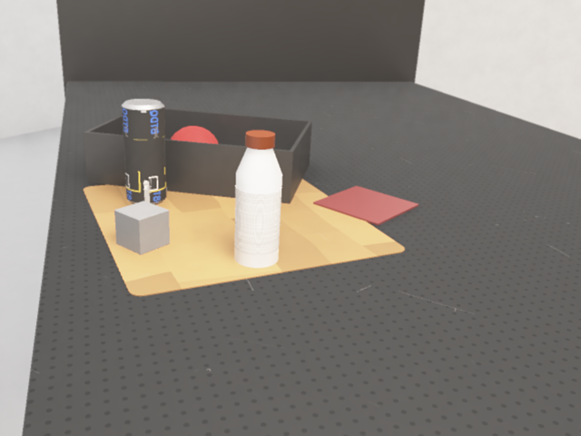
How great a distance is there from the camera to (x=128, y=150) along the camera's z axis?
30.37 inches

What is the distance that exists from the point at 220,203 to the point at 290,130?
235 mm

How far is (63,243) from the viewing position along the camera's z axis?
67.8 centimetres

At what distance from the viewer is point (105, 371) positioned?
1.527 feet

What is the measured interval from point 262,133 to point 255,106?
86.8 cm

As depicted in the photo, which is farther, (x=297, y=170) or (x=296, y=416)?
(x=297, y=170)

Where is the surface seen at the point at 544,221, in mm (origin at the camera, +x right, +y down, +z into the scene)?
(350, 4, 825)

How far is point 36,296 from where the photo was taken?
6.978ft

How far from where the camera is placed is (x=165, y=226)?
67.6 centimetres

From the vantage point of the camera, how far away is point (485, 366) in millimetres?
498

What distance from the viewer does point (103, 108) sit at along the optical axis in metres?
1.356

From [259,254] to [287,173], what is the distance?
20.8cm

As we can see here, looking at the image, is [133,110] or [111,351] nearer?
[111,351]

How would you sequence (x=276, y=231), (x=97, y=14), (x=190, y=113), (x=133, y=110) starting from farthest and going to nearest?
(x=97, y=14), (x=190, y=113), (x=133, y=110), (x=276, y=231)

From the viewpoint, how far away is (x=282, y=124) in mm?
995

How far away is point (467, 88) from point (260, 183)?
338.8 cm

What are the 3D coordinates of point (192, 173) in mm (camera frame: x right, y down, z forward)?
(-139, -62, 842)
